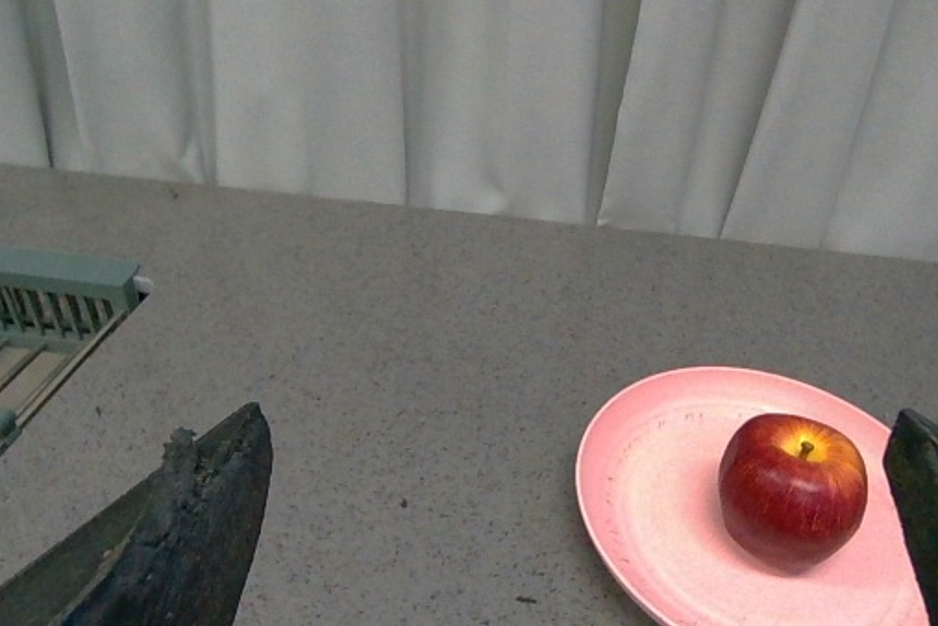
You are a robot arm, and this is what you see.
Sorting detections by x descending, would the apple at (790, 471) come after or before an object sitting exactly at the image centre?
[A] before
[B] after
A
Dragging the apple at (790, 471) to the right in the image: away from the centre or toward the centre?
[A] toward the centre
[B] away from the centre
B
